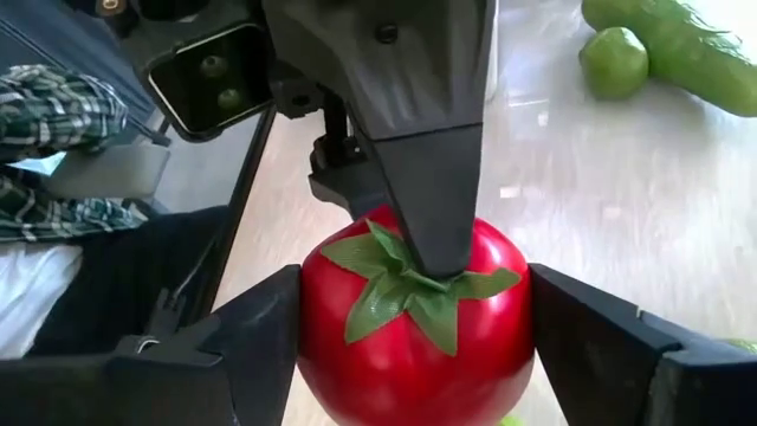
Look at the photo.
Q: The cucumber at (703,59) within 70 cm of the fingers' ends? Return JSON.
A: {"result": true}
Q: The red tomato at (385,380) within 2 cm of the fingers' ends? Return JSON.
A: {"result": false}
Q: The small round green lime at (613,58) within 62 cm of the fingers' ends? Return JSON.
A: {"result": true}
